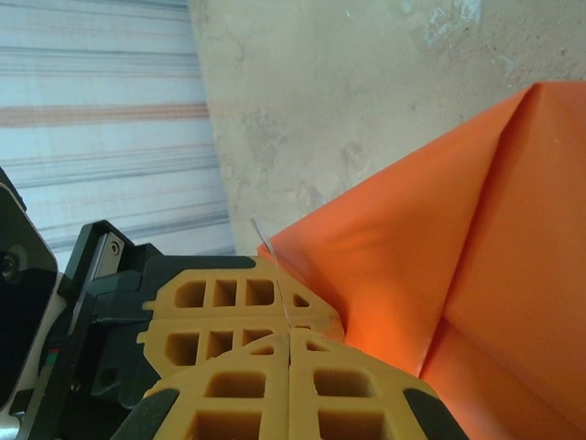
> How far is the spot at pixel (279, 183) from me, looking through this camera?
About 19.0in.
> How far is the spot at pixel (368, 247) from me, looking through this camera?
About 4.0in.
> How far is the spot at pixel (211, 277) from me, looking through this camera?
About 5.0in.
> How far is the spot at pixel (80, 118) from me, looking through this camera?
About 25.0in.
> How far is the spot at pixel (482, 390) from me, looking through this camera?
About 3.0in.
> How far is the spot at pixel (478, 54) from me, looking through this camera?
About 8.6in.
